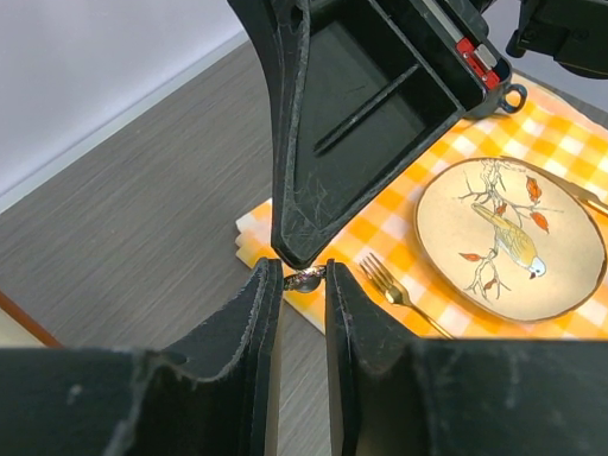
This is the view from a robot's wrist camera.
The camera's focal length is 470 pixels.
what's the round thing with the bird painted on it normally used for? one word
Serving

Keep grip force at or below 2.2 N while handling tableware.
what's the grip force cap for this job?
2.2 N

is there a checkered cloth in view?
Yes, a checkered cloth is laid out on the right side.

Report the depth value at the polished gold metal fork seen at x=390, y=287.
Approximately 47.1 centimetres.

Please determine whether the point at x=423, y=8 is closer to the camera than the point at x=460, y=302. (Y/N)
Y.

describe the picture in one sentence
A dark gripper holds a small shiny piece near a black frame-like part, above a yellow and white checked cloth set with a bird-patterned plate and a gold fork.

